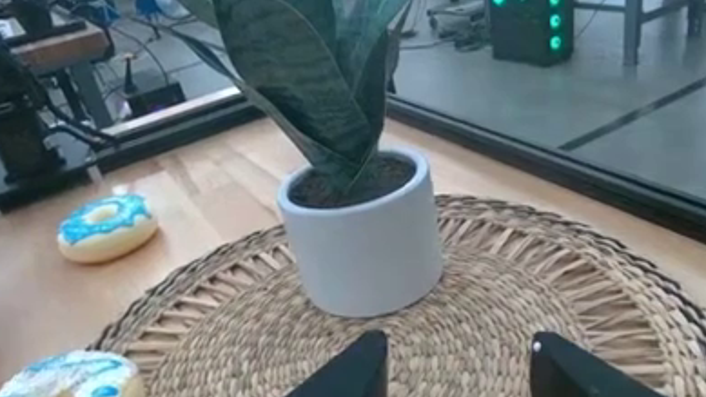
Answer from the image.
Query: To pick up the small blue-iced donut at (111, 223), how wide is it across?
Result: roughly 7.9 centimeters
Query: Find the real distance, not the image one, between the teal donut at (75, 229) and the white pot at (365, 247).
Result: roughly 30.1 centimeters
